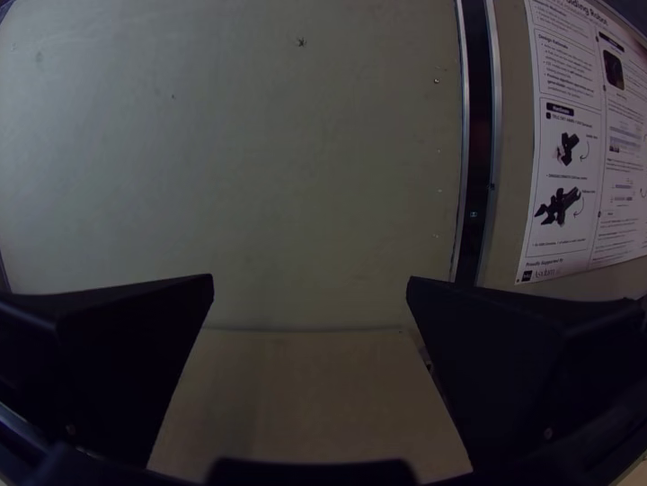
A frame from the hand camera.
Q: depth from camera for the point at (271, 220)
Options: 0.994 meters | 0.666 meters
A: 0.666 meters
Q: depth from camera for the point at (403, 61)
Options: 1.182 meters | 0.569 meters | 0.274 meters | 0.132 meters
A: 0.569 meters
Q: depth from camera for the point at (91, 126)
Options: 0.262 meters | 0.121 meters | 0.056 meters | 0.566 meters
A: 0.566 meters
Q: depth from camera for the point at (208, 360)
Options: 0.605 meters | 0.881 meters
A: 0.605 meters
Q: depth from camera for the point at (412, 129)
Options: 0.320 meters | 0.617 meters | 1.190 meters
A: 0.617 meters
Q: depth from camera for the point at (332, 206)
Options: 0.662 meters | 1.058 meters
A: 0.662 meters
